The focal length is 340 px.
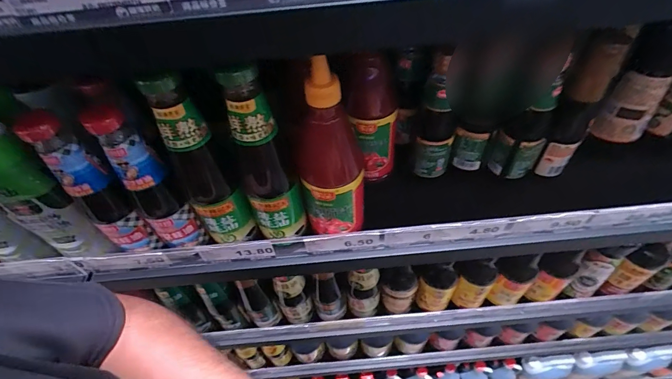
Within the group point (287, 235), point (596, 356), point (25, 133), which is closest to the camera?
point (25, 133)

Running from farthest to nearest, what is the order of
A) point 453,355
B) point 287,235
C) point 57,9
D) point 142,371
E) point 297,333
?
point 453,355 > point 297,333 > point 287,235 > point 142,371 > point 57,9

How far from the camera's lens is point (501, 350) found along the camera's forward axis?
2.858ft

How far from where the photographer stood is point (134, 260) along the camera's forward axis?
414mm

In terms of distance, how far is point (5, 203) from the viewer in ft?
1.070

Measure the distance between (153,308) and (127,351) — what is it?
44 millimetres

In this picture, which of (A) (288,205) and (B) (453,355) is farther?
(B) (453,355)

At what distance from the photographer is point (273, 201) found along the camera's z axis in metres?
0.354

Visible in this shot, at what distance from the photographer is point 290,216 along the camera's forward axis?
1.267 feet

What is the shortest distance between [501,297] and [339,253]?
377 mm

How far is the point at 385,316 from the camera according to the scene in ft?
2.096

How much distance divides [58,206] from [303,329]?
1.474 ft

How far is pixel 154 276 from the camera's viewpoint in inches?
16.73

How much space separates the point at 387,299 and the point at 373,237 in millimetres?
241

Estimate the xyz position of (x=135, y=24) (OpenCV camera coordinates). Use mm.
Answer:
(-114, -94, 191)

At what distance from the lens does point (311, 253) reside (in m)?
0.427

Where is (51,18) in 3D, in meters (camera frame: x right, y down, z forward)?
(-0.164, -0.099, 0.194)

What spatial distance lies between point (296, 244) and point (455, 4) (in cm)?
30.5

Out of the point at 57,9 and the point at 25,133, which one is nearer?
the point at 57,9

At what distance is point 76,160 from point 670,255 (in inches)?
32.39

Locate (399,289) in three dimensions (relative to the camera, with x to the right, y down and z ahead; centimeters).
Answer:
(11.0, 17.2, 57.9)

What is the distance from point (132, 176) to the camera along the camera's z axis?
0.317m

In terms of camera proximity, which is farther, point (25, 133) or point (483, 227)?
point (483, 227)
